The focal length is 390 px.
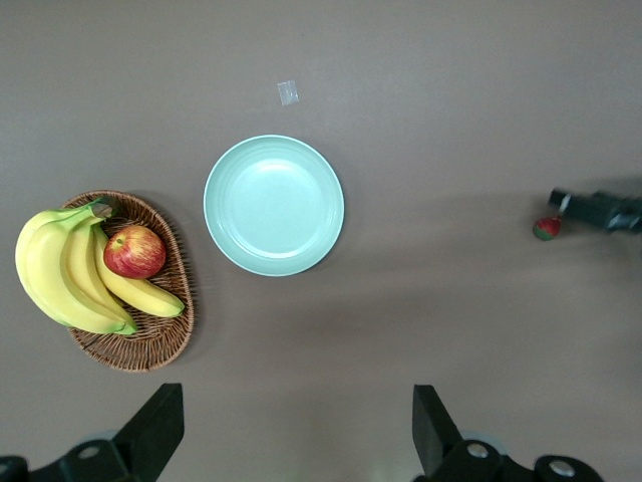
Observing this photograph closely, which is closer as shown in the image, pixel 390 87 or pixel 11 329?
pixel 390 87

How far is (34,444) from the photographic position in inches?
26.50

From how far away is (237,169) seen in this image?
0.551 meters

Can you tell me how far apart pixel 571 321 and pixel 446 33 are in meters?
0.451

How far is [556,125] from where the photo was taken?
0.524m

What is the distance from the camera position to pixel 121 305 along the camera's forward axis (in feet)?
1.909

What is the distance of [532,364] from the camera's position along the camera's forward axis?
0.594 m

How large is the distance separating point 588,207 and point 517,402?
1.070 feet

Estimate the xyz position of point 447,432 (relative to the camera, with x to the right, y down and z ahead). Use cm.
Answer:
(3.7, 5.6, 11.5)

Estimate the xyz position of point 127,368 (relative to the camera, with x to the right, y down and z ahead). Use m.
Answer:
(-0.305, 0.191, 0.601)

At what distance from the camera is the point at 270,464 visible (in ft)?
2.151

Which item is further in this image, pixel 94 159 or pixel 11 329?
pixel 11 329

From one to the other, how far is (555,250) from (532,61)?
0.262 meters

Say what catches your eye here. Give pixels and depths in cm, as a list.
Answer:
- plate (272,204): 56.1 cm
- small pale scrap (288,93): 53.5 cm

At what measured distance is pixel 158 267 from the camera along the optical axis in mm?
555

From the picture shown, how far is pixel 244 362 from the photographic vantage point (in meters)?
0.619

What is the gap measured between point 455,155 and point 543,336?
1.005ft

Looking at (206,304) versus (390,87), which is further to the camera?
(206,304)
